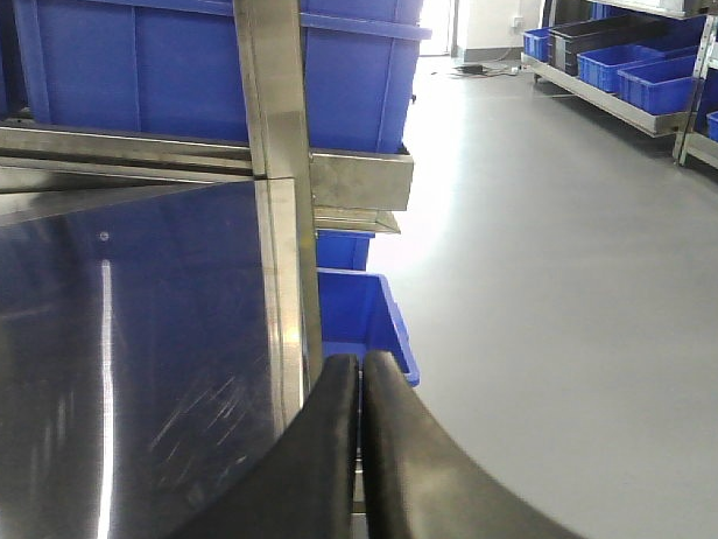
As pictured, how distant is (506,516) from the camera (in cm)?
6.4

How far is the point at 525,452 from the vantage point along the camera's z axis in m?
1.308

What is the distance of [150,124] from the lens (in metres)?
0.698

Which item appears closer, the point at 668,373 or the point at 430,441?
the point at 430,441

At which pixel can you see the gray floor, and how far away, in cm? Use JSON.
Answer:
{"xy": [543, 338], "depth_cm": 164.7}

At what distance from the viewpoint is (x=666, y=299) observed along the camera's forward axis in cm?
179.8

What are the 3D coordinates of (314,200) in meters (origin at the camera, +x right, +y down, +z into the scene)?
(-0.056, -0.086, 0.708)

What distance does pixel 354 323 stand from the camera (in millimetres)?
1341

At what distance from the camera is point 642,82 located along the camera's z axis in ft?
9.059

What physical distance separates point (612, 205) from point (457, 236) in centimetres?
70.3

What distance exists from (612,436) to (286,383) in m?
1.211

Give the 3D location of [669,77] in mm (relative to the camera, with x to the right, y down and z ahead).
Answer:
(1568, -971, 2915)

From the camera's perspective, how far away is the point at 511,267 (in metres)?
1.973

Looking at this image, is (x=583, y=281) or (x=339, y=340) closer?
(x=339, y=340)

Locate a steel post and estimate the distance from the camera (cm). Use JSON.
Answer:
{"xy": [268, 166], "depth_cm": 64.1}

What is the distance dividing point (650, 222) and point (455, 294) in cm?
94.5

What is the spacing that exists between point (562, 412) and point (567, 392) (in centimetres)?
7.4

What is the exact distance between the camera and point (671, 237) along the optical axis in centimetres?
212.7

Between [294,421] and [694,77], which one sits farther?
[694,77]
